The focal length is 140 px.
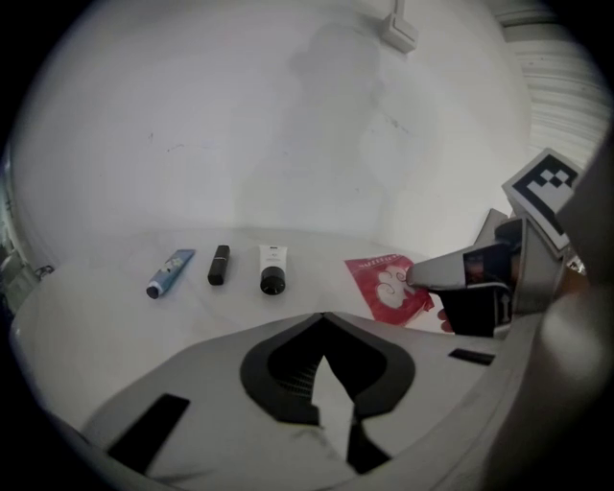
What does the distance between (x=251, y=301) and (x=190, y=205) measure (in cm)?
26.3

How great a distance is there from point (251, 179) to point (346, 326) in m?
0.30

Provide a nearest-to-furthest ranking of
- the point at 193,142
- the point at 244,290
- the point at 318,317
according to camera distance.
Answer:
1. the point at 318,317
2. the point at 244,290
3. the point at 193,142

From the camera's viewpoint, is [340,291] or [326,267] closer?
[340,291]

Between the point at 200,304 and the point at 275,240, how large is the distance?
185 mm

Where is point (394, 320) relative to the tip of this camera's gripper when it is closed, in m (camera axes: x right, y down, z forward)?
(0.074, 0.025, 0.014)

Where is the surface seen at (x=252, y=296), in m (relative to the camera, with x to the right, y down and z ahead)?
(-0.079, 0.071, 0.174)

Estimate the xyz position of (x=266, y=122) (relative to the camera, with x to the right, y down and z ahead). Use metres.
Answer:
(-0.091, -0.234, 0.224)

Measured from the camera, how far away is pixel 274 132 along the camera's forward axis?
23.8cm

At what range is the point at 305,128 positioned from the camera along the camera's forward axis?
0.24 metres

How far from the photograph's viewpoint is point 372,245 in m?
0.37

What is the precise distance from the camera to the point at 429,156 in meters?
0.32

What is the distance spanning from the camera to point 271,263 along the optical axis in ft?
0.68

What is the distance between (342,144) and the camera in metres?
0.27

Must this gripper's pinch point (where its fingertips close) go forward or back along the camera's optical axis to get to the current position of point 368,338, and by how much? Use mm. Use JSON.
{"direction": "back", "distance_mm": 44}

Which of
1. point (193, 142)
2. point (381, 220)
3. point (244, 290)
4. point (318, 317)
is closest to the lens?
point (318, 317)

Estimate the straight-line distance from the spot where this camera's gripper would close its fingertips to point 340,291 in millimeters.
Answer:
110

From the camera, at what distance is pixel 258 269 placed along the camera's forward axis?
8.54 inches

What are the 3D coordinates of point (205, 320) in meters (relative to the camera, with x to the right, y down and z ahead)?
(-0.122, 0.089, 0.130)

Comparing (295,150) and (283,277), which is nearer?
(283,277)

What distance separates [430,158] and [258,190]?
0.48 metres

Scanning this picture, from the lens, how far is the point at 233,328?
5.25 inches

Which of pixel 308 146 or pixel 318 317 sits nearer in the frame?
pixel 318 317

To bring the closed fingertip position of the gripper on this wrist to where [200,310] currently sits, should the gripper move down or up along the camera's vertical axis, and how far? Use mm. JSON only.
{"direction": "down", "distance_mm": 28}

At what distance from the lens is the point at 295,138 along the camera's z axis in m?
0.25

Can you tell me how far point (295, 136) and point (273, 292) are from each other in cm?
28.7

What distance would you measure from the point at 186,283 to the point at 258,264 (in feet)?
0.37
